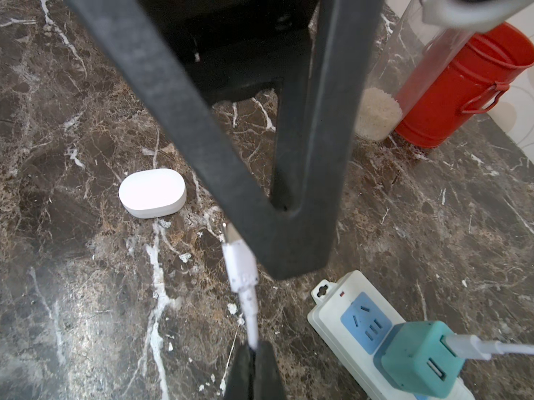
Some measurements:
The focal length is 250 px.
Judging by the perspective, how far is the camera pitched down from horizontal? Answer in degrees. 58 deg
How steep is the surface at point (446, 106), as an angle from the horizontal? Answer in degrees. 90 deg
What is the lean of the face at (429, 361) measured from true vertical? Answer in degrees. 87 deg
